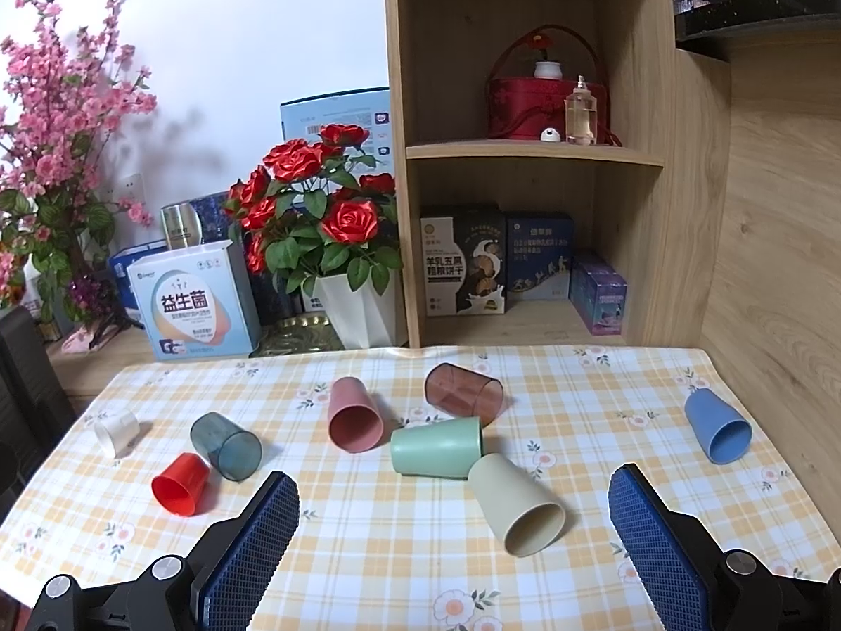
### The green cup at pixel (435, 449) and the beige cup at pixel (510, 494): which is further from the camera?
The green cup.

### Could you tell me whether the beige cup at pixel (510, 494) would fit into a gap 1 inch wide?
Nope.

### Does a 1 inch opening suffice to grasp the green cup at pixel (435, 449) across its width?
Nope.

